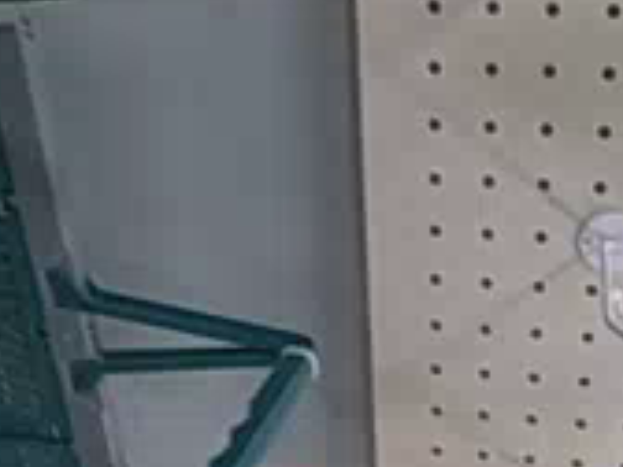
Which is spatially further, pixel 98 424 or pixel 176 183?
pixel 176 183

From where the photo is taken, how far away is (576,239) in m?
0.413

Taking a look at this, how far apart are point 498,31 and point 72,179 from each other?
0.286 metres

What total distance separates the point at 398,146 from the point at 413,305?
0.305 feet

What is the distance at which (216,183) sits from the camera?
1.667ft

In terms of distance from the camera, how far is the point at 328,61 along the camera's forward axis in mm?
458

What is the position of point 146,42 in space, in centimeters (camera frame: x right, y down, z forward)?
(-8.9, -10.7, 48.8)

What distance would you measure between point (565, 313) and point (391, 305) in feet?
0.327

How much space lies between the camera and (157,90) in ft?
1.630

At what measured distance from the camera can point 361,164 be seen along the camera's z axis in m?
0.473

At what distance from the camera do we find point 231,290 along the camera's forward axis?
534 millimetres

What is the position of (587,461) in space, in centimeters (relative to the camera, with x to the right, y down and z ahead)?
(16.5, 13.8, 45.7)

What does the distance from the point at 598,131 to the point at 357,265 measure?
6.77 inches

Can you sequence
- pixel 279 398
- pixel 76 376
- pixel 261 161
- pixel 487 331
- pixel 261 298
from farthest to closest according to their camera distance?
pixel 261 298
pixel 261 161
pixel 487 331
pixel 76 376
pixel 279 398

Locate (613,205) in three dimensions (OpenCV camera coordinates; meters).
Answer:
(0.156, -0.015, 0.400)

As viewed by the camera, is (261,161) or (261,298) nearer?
(261,161)

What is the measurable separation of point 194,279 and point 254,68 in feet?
0.479

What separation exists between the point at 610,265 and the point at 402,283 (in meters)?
0.117

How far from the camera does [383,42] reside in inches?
16.27

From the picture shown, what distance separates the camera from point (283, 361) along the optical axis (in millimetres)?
349

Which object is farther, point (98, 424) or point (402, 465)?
point (402, 465)

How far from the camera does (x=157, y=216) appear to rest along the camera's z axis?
53.0 cm

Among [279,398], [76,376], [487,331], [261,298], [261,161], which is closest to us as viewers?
[279,398]
